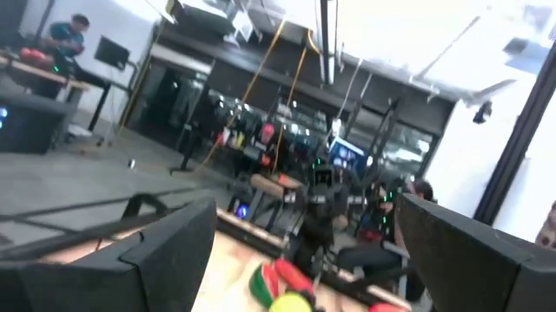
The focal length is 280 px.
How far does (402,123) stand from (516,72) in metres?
1.585

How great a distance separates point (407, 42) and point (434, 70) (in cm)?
72.4

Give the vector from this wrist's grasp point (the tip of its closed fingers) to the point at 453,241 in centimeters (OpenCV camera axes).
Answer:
(3.7, 0.3, -3.4)

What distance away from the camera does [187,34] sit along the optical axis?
16.563ft

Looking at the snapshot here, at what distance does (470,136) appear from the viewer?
4333 millimetres

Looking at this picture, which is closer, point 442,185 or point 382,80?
point 442,185

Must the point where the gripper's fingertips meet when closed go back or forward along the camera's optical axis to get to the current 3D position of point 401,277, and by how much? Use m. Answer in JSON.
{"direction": "forward", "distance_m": 0.614}

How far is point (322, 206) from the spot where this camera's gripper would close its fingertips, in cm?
53.4

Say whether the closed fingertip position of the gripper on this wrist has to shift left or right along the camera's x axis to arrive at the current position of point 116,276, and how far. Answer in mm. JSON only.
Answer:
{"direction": "left", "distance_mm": 41}

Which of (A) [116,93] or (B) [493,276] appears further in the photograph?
(A) [116,93]

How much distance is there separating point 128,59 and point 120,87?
0.493m

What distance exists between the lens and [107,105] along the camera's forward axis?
4.586m

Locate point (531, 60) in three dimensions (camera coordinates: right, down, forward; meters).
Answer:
(3.009, -1.187, 3.345)

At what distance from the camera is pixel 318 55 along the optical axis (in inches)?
192.66

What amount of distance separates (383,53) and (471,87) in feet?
4.757

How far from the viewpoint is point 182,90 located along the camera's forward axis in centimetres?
505.5

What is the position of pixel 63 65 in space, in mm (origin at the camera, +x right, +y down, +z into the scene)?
(-3016, -1302, 3868)

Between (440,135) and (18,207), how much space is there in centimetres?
527.1

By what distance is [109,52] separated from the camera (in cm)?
435.7

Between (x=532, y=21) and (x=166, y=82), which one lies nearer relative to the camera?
(x=532, y=21)

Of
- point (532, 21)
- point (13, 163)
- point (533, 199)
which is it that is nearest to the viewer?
point (13, 163)

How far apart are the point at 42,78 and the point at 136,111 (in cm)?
171.8

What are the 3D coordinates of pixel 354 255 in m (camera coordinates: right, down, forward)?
(0.690, 0.899, 2.611)

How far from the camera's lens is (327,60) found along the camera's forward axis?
469.9cm

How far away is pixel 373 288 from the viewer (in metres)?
0.837

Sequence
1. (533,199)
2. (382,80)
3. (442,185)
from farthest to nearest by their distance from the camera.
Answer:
(382,80)
(442,185)
(533,199)

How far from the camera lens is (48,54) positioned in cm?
366.2
